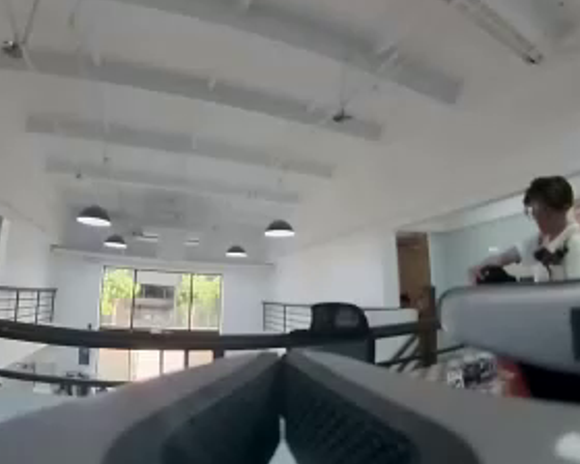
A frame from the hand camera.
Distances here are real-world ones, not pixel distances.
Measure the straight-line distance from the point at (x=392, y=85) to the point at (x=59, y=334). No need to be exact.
Straight-line distance, the point at (x=392, y=85) to the point at (x=59, y=334): 381 centimetres.
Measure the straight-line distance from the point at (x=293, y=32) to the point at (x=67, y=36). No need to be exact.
Straight-line distance, the point at (x=293, y=32) to the point at (x=67, y=36): 229 centimetres.
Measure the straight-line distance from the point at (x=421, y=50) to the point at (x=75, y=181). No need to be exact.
Straight-line distance, the point at (x=421, y=50) to the point at (x=75, y=181): 556 centimetres.
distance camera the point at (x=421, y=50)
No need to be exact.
The point at (x=421, y=50) appears at a camera distance of 278 centimetres.
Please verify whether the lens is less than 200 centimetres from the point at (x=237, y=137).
No.
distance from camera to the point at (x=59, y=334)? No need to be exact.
In this image, the depth of the point at (x=59, y=334) is roughly 113 centimetres.
